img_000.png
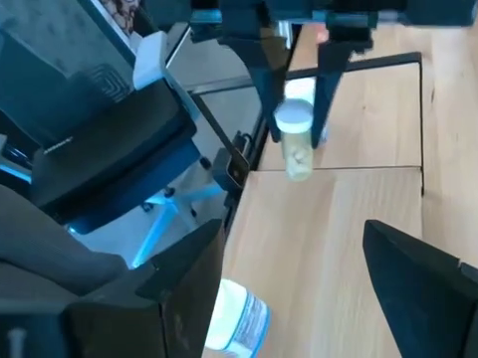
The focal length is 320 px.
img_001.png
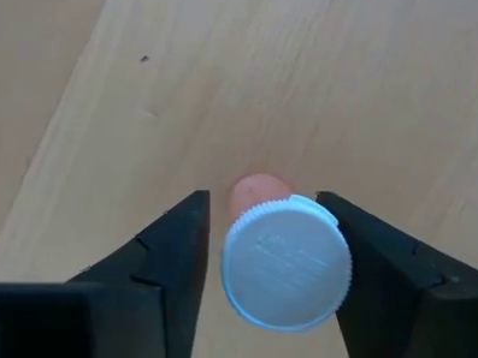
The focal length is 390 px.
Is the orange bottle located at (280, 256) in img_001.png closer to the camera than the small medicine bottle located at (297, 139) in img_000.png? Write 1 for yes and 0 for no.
1
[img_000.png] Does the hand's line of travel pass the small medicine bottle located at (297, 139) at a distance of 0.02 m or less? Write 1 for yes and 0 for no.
1
